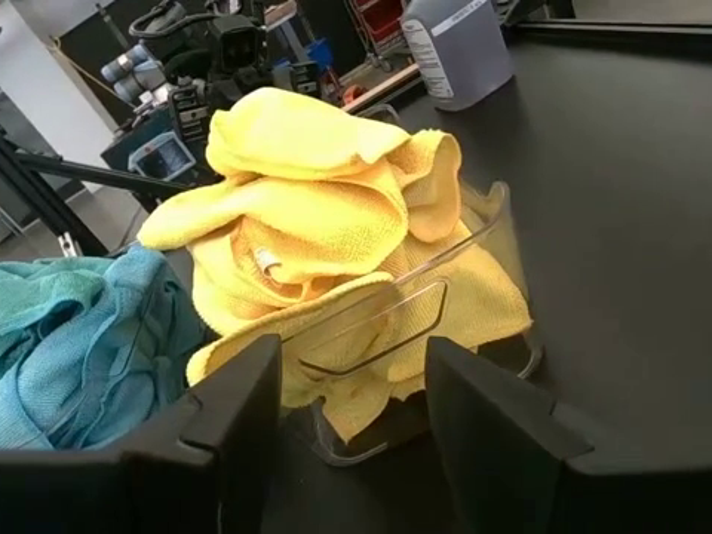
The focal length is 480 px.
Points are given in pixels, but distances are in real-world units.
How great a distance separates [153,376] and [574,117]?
43.7 centimetres

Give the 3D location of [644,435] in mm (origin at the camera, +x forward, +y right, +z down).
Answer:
(224, 127, 75)

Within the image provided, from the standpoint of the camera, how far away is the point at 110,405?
0.309 meters

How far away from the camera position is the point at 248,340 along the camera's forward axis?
20.8 cm

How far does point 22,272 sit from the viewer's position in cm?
40.3

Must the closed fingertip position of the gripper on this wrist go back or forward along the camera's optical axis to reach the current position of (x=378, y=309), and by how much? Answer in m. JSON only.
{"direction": "forward", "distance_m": 0.108}

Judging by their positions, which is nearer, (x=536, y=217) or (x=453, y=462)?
(x=453, y=462)

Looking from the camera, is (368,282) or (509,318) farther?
(509,318)

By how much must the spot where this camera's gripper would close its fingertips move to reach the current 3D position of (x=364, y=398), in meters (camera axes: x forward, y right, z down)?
(0.163, 0.004, 0.055)

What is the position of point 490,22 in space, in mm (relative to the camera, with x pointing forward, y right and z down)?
(570, 154, -283)

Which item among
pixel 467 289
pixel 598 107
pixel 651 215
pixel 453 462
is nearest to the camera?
pixel 453 462

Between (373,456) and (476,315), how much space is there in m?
0.107

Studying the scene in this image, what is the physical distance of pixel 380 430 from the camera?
28.5cm

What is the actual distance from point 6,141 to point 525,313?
28.44 inches

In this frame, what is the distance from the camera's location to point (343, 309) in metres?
0.211

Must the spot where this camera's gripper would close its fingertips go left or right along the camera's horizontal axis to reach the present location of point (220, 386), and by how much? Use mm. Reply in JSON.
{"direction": "left", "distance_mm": 21}

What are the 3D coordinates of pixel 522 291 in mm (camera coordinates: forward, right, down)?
(253, 84, 13)

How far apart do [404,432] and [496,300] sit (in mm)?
97

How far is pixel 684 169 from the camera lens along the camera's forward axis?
0.347 meters

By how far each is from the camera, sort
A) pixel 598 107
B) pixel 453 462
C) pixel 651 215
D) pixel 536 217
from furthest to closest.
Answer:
pixel 598 107 → pixel 536 217 → pixel 651 215 → pixel 453 462

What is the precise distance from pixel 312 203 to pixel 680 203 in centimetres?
24.2

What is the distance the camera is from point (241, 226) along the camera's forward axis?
0.257m

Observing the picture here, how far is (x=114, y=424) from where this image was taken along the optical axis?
31.0 centimetres

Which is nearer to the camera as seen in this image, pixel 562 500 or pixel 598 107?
pixel 562 500

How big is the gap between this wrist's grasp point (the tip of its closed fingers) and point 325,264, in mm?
120

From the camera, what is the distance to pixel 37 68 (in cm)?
455.7

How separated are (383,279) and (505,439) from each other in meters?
0.133
